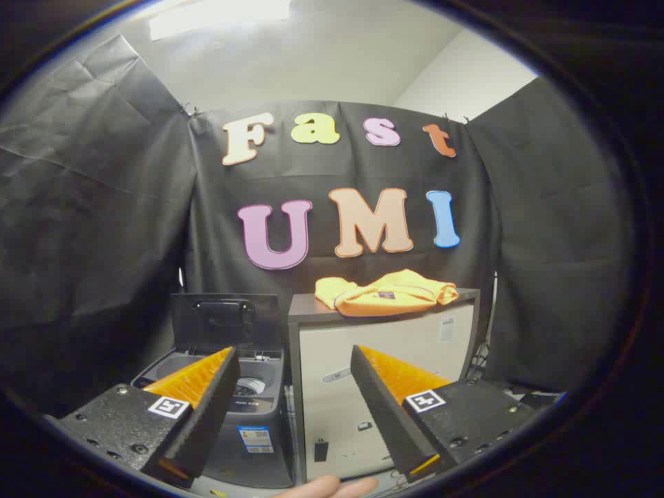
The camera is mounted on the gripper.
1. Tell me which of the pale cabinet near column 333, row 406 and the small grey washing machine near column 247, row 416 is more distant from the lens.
The pale cabinet sits farther back.
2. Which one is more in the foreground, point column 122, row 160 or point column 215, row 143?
Point column 122, row 160 is closer to the camera.
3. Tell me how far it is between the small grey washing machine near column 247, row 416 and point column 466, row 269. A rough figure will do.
About 1.06 meters, straight-line.
